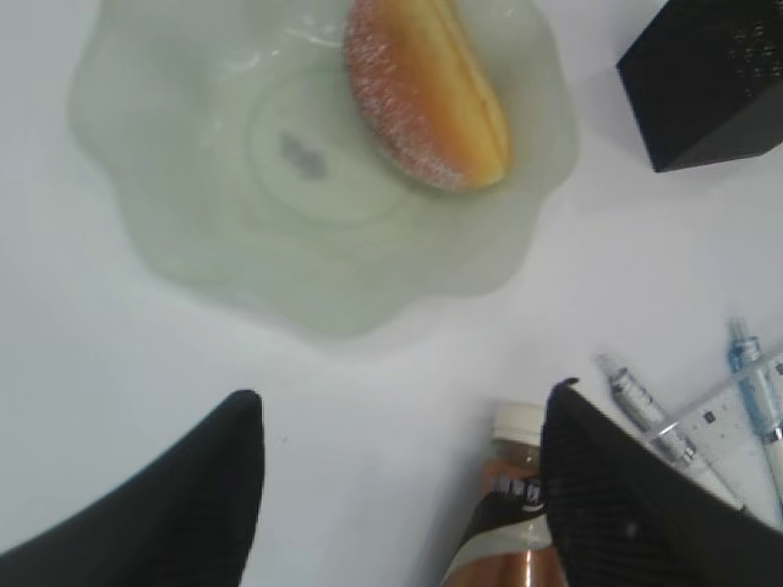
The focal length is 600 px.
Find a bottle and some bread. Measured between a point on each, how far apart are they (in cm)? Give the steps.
Bottle: pixel (507, 550), depth ≈ 23.8 cm
Bread: pixel (425, 97), depth ≈ 26.4 cm
Gap in the image plane ≈ 18.9 cm
Depth gap = 26.4 - 23.8 = 2.6 cm
Distance = sqrt(gap in the image plane^2 + depth gap^2) = sqrt(18.9^2 + 2.6^2) = 19.1 cm
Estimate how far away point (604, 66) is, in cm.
35.5
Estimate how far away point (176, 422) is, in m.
0.27
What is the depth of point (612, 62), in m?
0.36
